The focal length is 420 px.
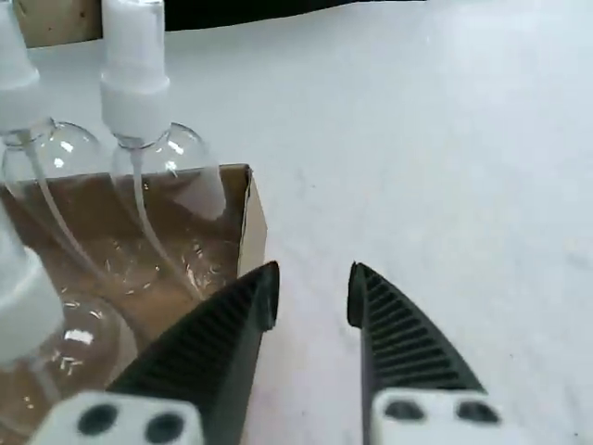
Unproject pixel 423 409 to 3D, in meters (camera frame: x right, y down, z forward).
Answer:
(0.022, 0.035, 0.078)

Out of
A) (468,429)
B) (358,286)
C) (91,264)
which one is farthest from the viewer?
(91,264)

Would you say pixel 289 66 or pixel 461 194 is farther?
pixel 289 66

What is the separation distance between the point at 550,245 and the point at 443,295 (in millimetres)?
63

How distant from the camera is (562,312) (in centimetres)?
19.8

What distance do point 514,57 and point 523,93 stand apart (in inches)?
1.63

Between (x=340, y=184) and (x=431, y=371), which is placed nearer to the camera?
(x=431, y=371)

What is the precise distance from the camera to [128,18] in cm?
12.1

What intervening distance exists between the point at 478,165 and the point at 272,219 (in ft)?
0.42

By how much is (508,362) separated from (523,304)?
30 mm

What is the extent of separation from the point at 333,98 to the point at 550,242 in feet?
0.56

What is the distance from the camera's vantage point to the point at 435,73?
30.6 cm

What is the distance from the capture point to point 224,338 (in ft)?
0.33

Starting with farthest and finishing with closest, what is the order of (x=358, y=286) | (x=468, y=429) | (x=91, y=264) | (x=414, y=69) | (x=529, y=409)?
(x=414, y=69) → (x=91, y=264) → (x=529, y=409) → (x=358, y=286) → (x=468, y=429)

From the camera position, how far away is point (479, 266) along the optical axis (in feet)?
0.71

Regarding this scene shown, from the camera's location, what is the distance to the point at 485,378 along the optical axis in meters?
0.19

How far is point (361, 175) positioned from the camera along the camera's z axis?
26.0 centimetres

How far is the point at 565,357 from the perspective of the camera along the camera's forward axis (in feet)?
0.62

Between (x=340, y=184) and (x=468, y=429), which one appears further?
(x=340, y=184)

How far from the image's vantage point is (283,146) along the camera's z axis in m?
0.28

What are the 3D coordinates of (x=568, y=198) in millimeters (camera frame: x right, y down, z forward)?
(144, -13, 230)

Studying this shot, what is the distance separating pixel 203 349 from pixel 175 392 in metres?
0.01

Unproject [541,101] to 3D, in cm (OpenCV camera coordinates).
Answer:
(15.5, -8.0, 27.6)
